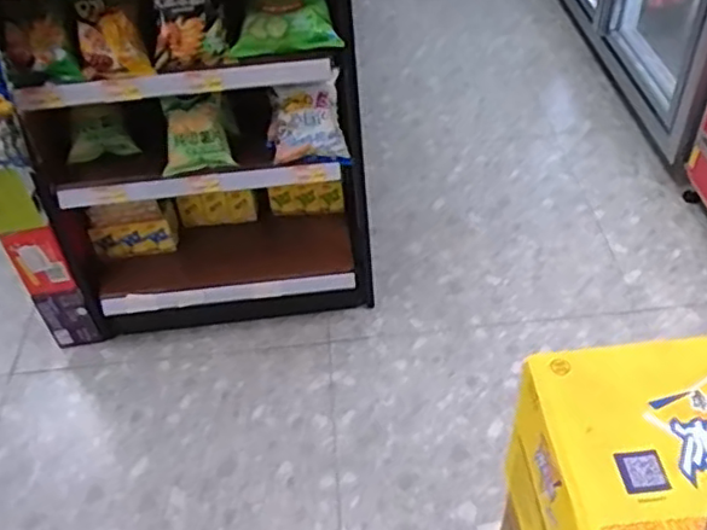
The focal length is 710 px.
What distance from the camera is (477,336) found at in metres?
1.778

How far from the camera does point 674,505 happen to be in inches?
23.73

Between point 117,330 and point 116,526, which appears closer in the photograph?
point 116,526

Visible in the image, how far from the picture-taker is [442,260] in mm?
2009

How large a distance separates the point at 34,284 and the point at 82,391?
29.4cm

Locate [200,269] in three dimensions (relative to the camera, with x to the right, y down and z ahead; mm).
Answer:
(-406, 13, 1896)

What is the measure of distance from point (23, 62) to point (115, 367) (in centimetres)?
78.2

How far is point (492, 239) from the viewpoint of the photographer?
6.699ft

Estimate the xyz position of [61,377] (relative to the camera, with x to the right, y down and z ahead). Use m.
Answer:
(-0.760, 0.292, 1.869)

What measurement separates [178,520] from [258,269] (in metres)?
0.635

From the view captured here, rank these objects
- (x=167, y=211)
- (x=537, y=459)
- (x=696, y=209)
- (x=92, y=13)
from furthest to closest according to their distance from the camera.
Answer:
1. (x=696, y=209)
2. (x=167, y=211)
3. (x=92, y=13)
4. (x=537, y=459)

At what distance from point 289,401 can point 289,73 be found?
2.523ft

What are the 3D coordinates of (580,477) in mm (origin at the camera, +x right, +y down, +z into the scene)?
(201, 188, 625)

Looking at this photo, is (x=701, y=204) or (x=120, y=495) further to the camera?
(x=701, y=204)

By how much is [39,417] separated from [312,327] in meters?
0.705

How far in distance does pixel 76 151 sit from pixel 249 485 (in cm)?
85.1

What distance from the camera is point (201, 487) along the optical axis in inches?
62.61

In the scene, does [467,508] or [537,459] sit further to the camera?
[467,508]

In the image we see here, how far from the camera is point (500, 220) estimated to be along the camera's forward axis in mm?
2086

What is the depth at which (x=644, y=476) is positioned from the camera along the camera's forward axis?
24.52 inches

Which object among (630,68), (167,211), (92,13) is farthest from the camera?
(630,68)

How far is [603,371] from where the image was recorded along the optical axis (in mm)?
700

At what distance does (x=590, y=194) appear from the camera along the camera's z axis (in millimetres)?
2129
